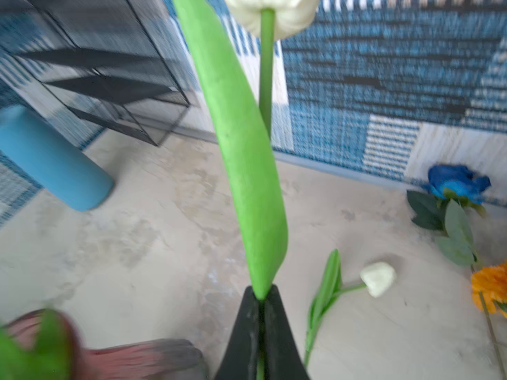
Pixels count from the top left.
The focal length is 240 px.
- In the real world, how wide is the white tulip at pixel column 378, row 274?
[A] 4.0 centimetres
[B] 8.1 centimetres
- A
